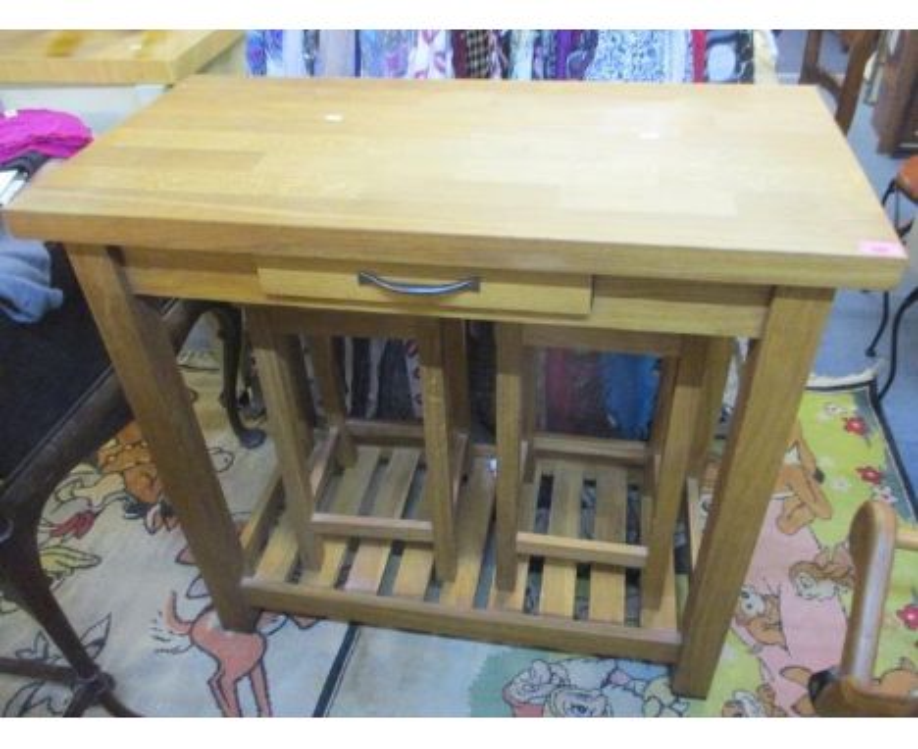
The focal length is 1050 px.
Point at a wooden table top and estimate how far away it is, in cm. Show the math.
Location: (487, 179)
Edge pixels: (40, 179), (871, 195)
Span in pixels = √((871 - 40)² + (195 - 179)²) = 831 px
Real span ≈ 97.5 cm
Depth = focal length · real span / span in pixels = 1050 · 97.5 / 831 = 123.2 cm
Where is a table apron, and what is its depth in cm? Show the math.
Location: (467, 306)
Edge pixels: (126, 271), (762, 312)
Span in pixels = √((762 - 126)² + (312 - 271)²) = 637 px
Real span ≈ 73.2 cm
Depth = focal length · real span / span in pixels = 1050 · 73.2 / 637 = 120.7 cm
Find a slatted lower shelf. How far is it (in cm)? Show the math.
Location: (471, 595)
Edge pixels: (244, 536), (671, 587)
Span in pixels = √((671 - 244)² + (587 - 536)²) = 430 px
Real span ≈ 71.7 cm
Depth = focal length · real span / span in pixels = 1050 · 71.7 / 430 = 175.1 cm
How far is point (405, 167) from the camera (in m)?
1.258
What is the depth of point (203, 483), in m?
1.541
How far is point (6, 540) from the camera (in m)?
1.359
